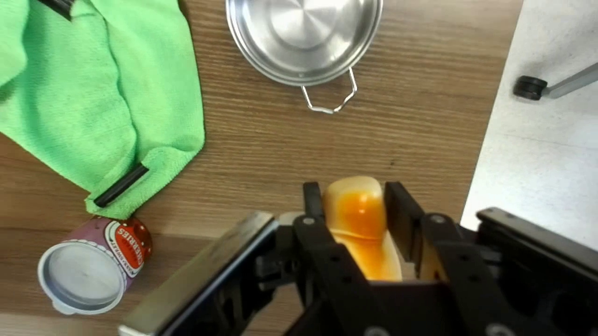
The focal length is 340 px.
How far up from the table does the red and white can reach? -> About 4.9 cm.
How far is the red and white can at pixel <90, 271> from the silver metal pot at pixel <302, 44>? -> About 24.8 cm.
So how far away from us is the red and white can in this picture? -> About 27.9 cm.
